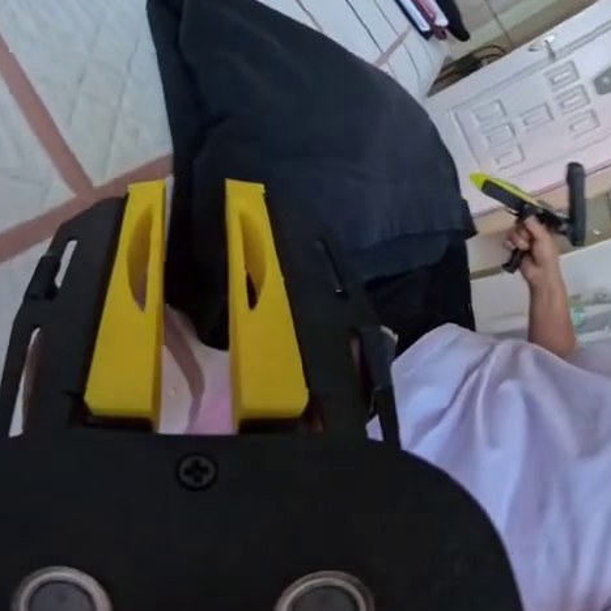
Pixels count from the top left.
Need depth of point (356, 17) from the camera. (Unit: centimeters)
47.4 centimeters
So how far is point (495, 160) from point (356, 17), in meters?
2.227 meters
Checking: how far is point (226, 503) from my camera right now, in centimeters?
5.4 centimeters
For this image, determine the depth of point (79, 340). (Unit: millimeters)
67 millimeters
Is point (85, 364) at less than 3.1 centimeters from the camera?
no
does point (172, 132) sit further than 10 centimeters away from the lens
yes
